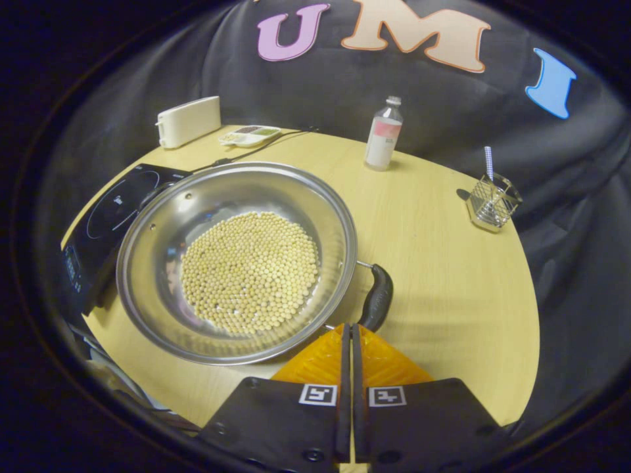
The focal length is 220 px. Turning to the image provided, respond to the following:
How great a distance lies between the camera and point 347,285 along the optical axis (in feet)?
0.52

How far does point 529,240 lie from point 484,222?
51.5 cm

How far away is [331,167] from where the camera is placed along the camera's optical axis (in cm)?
44.6

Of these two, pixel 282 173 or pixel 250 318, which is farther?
pixel 282 173

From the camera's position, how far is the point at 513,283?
23.6 cm

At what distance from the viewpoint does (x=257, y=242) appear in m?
0.27

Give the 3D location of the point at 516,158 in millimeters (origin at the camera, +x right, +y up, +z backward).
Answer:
(557, 271, -357)

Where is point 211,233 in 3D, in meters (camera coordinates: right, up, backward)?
(-0.147, 0.006, -0.272)

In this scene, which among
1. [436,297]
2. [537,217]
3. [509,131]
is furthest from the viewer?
[537,217]

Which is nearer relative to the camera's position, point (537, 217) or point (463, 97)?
point (463, 97)

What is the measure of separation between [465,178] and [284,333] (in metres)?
0.64

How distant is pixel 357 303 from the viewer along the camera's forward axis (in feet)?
0.75

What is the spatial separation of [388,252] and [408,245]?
3.9 cm

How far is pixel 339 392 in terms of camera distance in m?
0.06

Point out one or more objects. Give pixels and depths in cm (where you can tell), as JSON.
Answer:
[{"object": "wide steel pot", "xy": [152, 263]}, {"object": "white toaster", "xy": [188, 121]}, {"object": "bottle", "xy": [382, 135], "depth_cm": 37.5}, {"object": "black induction cooktop", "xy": [109, 210]}, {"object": "yellow round table", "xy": [447, 263], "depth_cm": 27.1}, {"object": "small tray", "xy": [249, 135], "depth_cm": 53.4}]

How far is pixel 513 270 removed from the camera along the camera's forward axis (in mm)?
255

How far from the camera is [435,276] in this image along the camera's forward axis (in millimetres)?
255

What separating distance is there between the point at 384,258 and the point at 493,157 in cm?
52.4
